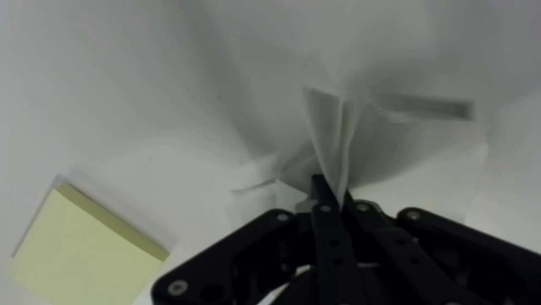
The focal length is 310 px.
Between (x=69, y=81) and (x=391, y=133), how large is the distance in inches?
6.90

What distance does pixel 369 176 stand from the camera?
0.16 m

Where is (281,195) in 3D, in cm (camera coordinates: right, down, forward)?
(0.5, 2.3, 17.9)

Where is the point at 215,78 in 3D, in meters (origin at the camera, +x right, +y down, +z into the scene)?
(-0.031, -0.041, 0.164)

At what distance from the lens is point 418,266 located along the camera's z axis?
0.09 meters

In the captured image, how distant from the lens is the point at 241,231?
112mm

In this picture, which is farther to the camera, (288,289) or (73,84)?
(73,84)

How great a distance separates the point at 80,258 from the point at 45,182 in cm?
5.2

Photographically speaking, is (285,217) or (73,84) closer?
(285,217)

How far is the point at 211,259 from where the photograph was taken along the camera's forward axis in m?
0.10

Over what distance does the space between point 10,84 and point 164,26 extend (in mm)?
98

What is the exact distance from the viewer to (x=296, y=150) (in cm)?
17.3

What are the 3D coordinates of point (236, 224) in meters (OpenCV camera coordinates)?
(-0.023, 0.043, 0.191)

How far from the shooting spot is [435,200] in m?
0.17

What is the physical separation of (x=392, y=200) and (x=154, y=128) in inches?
5.43

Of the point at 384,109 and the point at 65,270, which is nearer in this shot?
the point at 384,109

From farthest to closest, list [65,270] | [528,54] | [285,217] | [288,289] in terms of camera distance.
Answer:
1. [65,270]
2. [528,54]
3. [285,217]
4. [288,289]

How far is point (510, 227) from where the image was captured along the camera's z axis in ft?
0.57

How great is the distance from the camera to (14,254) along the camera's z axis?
0.698 ft

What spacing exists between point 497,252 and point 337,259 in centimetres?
5.3

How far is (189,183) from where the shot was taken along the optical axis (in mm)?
185

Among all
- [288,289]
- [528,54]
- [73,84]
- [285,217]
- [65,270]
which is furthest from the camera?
[65,270]

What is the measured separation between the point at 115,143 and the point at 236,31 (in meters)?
0.10
